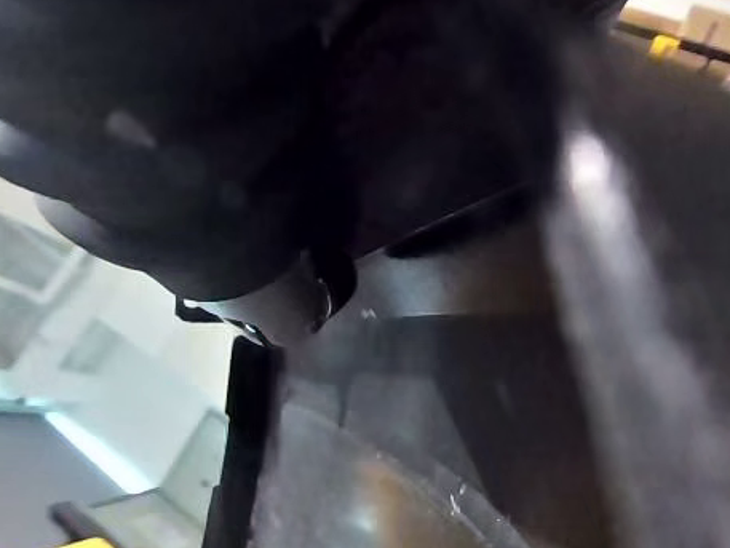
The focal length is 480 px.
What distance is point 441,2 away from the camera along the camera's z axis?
0.064 m

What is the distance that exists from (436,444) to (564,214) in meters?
0.065

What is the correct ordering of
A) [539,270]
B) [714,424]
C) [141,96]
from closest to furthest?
[141,96] < [714,424] < [539,270]

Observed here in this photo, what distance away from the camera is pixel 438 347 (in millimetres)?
110

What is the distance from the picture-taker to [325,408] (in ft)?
0.473

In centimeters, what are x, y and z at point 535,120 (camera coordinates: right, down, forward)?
(2.7, -2.4, 7.6)

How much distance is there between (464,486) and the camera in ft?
0.370

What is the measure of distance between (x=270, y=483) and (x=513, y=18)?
0.536 ft

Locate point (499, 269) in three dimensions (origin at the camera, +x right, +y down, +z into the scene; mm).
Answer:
(27, -1, 95)

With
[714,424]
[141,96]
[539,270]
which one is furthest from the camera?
[539,270]

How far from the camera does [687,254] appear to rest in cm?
6.9

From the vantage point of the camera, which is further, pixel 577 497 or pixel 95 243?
pixel 577 497

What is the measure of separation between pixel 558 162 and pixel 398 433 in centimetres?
7.9

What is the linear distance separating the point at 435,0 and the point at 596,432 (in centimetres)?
7.5

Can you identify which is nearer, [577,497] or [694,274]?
[694,274]

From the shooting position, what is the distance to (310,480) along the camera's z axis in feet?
0.514

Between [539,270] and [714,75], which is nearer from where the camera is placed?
[714,75]

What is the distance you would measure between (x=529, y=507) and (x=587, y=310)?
0.159ft

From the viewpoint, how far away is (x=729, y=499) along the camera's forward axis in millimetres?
68

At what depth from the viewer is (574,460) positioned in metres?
0.092

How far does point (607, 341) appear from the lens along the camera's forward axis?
7.8cm

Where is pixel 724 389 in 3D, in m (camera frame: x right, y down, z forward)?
(0.050, 0.016, 0.067)

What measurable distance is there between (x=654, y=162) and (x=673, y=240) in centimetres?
1.2
